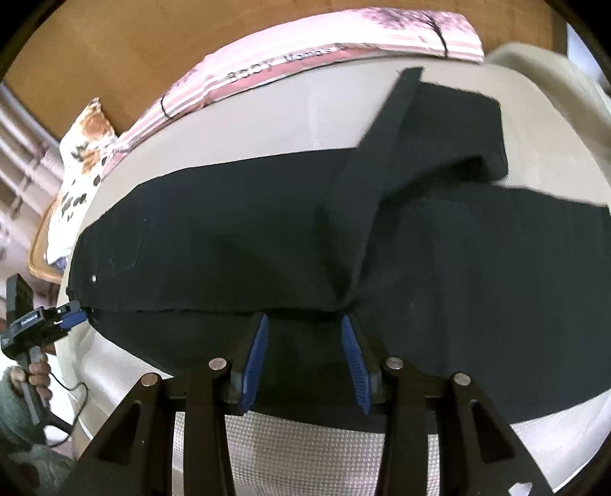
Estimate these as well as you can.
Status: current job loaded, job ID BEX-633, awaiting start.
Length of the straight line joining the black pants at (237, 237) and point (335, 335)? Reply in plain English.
Close to 4.6 inches.
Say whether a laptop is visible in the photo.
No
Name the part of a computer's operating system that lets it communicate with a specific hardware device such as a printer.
A device driver
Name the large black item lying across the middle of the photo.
A pair of pants
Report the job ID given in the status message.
The job ID is BEX-633.
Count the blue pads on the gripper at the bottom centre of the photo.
Two
